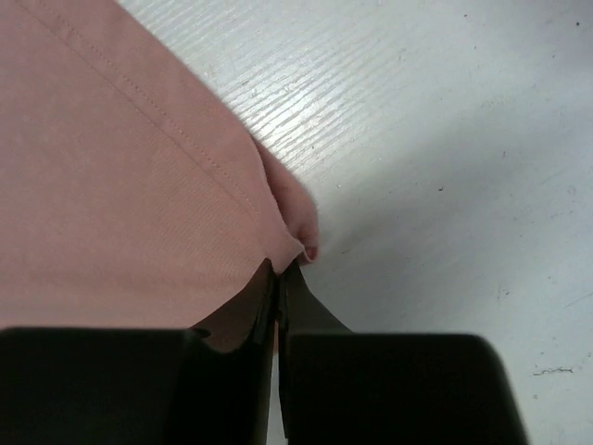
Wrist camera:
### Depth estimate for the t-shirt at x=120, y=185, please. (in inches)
5.8in

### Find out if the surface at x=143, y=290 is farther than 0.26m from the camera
nope

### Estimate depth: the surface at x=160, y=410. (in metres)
0.032m

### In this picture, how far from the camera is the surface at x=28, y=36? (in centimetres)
13.9cm

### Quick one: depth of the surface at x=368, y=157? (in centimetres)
14.1cm

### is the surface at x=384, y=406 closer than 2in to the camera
yep

